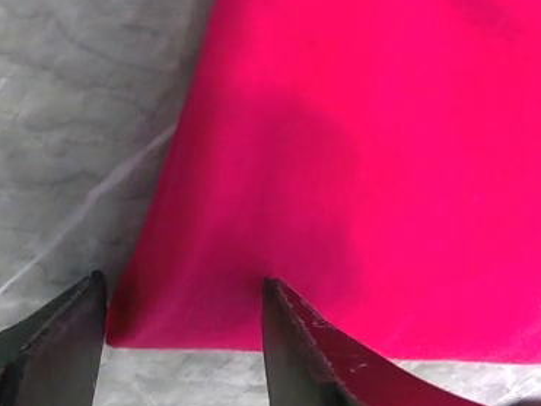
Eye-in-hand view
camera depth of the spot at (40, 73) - 113 millimeters
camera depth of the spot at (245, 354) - 181 millimeters
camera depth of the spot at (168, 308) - 147 millimeters
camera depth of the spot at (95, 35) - 113 millimeters
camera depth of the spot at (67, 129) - 121 millimeters
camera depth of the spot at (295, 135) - 134 millimeters
